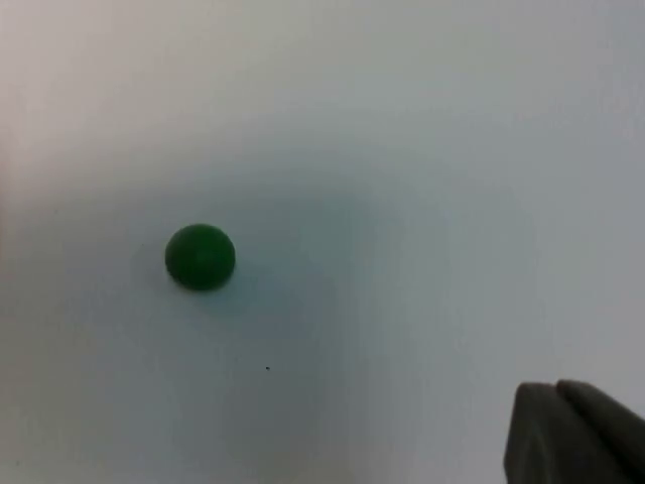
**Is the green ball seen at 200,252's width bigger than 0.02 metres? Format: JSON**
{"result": true}

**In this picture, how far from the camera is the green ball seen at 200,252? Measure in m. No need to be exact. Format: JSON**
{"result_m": 0.39}

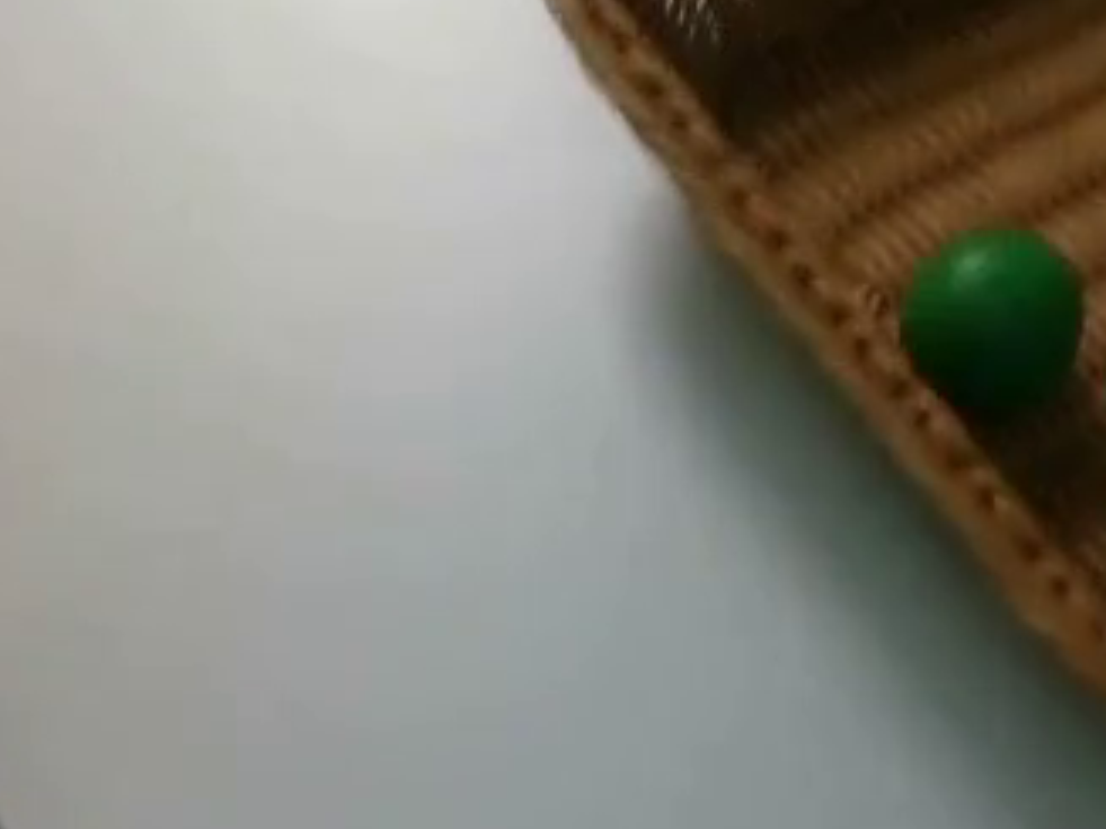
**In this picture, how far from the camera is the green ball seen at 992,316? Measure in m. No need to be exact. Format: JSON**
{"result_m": 0.46}

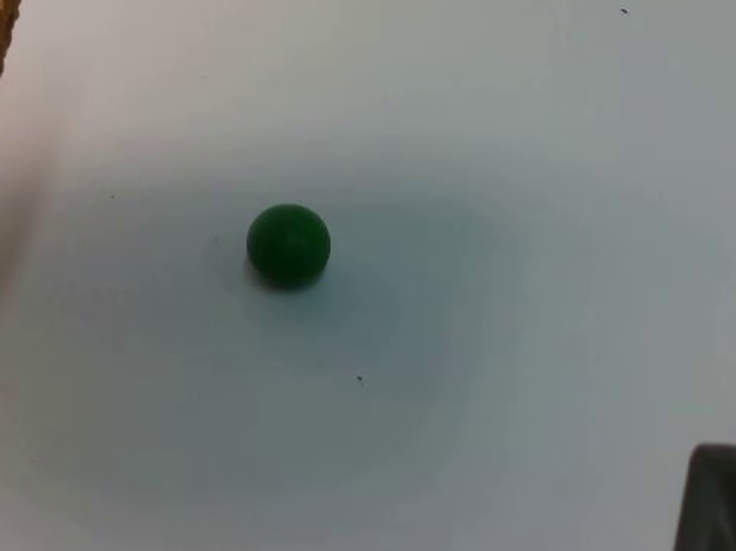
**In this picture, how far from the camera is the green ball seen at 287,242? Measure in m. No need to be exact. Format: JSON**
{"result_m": 0.47}

